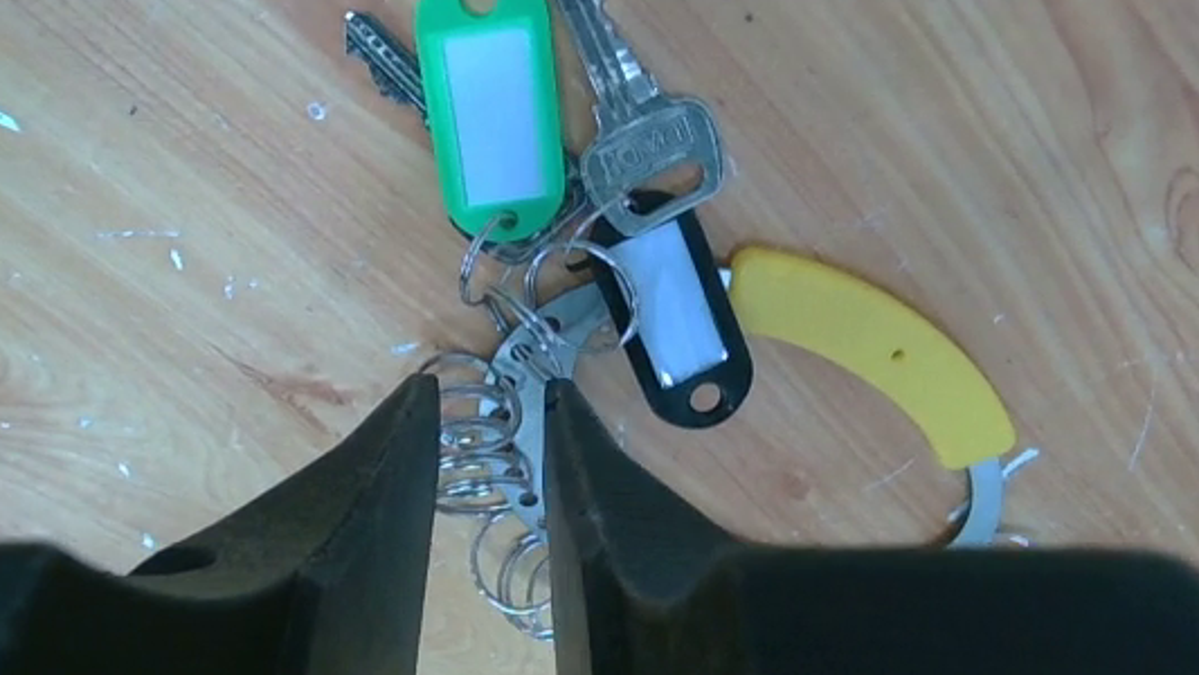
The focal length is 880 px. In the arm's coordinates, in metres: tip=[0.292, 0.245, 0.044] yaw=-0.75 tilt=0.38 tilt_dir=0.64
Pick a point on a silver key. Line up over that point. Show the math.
Silver key: at (655, 131)
Spot straight below the gripper: (483, 321)
Offset right in the image ≈ 0.030 m
Offset up in the image ≈ 0.039 m
Image right, in the arm's axes = (cos(yaw), sin(yaw)) = (cos(-0.75), sin(-0.75)) = (0.732, -0.682)
Image up, in the arm's axes = (-sin(yaw), cos(yaw)) = (0.682, 0.732)
Move = offset right · image right + offset up · image up = 0.030 · (0.732, -0.682) + 0.039 · (0.682, 0.732) = (0.049, 0.008) m
New position = tip + move = (0.292, 0.245) + (0.049, 0.008) = (0.341, 0.253) m
Distance to move = √(0.049² + 0.008²) = 0.050 m
Already lined up (within 0.02 m)? 0.050 ≥ 0.02, so no
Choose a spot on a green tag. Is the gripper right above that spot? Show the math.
Green tag: at (480, 21)
Spot straight below the gripper: (483, 321)
Offset right in the image ≈ 0.001 m
Offset up in the image ≈ 0.059 m
Image right, in the arm's axes = (cos(yaw), sin(yaw)) = (cos(-0.75), sin(-0.75)) = (0.732, -0.682)
Image up, in the arm's axes = (-sin(yaw), cos(yaw)) = (0.682, 0.732)
Move = offset right · image right + offset up · image up = 0.001 · (0.732, -0.682) + 0.059 · (0.682, 0.732) = (0.041, 0.043) m
New position = tip + move = (0.292, 0.245) + (0.041, 0.043) = (0.333, 0.288) m
Distance to move = √(0.041² + 0.043²) = 0.059 m
Lined up (within 0.02 m)? 0.059 ≥ 0.02, so no
